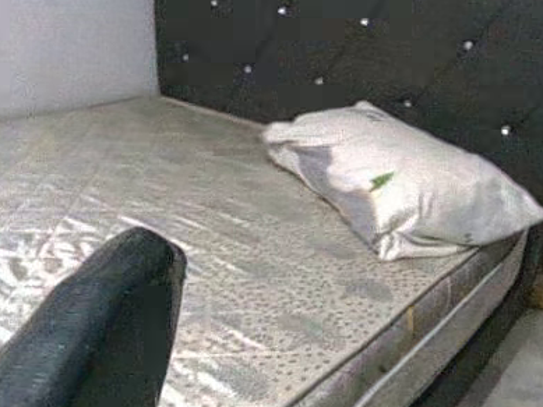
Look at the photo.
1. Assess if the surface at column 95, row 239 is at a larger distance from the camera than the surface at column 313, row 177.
No
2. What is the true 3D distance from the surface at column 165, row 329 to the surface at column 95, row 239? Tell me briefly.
Roughly 100.0cm in a straight line.
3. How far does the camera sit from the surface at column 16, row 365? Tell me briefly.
Estimated at 6.6cm.
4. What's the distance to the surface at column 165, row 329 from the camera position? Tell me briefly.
Looks like 9.6cm.
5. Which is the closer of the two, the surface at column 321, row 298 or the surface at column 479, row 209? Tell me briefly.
The surface at column 321, row 298 is nearer.
